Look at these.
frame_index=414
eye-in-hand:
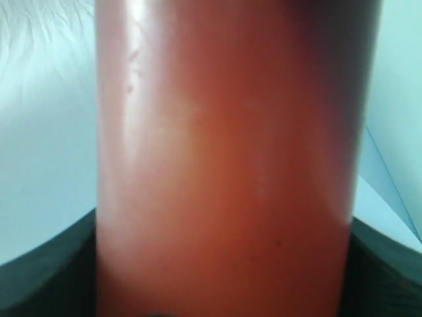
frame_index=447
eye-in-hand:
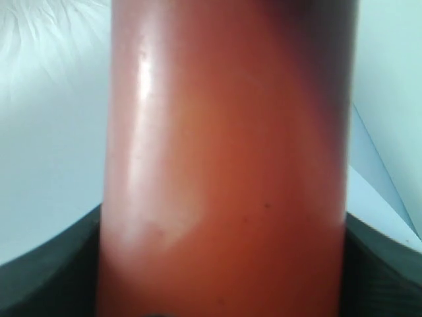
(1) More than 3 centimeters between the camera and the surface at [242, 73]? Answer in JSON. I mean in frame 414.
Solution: {"value": true}
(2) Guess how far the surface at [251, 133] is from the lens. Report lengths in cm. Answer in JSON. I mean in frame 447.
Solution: {"value_cm": 6.9}
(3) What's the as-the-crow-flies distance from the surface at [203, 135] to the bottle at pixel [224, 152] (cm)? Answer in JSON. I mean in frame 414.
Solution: {"value_cm": 0.5}
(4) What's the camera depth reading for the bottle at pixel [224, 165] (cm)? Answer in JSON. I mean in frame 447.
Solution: {"value_cm": 6.8}
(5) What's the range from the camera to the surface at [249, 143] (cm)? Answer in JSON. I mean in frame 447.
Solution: {"value_cm": 6.9}
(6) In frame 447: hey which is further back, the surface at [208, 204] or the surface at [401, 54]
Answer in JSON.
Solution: {"value": "surface at [401, 54]"}
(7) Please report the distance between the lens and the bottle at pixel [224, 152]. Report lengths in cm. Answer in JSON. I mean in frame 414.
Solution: {"value_cm": 6.5}
